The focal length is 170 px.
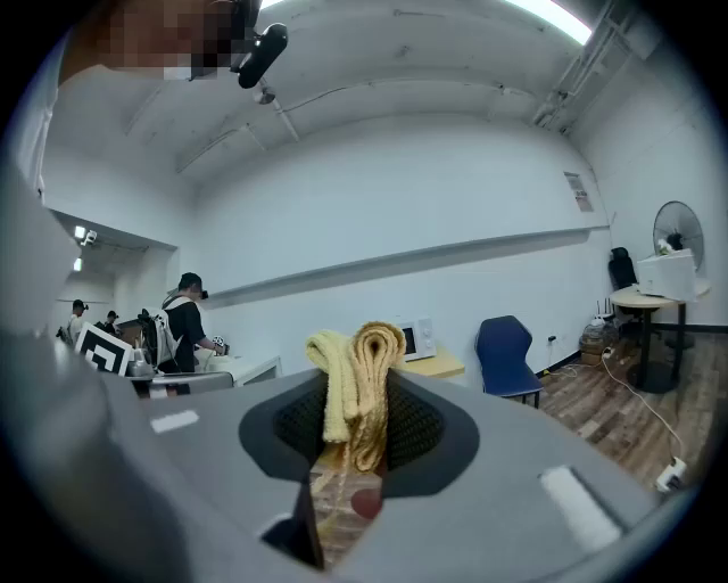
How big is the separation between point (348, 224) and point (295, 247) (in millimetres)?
560

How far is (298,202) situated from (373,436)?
1944 millimetres

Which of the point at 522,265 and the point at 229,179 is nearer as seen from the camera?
the point at 522,265

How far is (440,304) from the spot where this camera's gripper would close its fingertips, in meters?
1.54

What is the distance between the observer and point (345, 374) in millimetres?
86

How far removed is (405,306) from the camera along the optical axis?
1.51m

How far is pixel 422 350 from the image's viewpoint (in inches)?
41.28

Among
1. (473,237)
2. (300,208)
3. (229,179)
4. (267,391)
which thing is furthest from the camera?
(229,179)

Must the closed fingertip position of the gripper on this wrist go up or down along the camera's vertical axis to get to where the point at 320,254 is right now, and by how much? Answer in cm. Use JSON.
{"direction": "up", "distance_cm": 35.5}

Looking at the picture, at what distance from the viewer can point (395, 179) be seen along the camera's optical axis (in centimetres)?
151.1

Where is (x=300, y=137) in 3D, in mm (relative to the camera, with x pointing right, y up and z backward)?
(-813, 1925, -1711)

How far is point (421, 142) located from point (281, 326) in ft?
8.18

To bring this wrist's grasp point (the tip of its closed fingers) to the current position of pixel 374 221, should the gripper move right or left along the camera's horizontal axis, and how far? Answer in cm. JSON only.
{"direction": "right", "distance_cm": 10.3}

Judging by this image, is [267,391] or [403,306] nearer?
[267,391]

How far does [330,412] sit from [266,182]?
237.3 cm

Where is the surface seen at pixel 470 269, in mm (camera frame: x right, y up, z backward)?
(1000, 170, -1464)

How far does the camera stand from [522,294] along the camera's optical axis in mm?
1355

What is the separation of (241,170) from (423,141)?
2350mm

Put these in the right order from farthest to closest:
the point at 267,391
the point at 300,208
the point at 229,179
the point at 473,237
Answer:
the point at 229,179 > the point at 300,208 > the point at 473,237 > the point at 267,391

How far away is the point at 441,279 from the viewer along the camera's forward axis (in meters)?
1.49

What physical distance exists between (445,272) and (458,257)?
0.669ft

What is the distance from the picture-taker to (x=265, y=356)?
1.55m

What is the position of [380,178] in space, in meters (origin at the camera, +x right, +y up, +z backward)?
(0.161, 1.082, -1.532)

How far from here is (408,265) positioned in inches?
60.96

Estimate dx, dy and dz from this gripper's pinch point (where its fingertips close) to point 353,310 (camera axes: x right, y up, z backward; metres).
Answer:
(-0.096, -0.160, -1.469)

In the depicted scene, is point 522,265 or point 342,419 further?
point 522,265

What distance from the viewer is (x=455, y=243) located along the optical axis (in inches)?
54.50
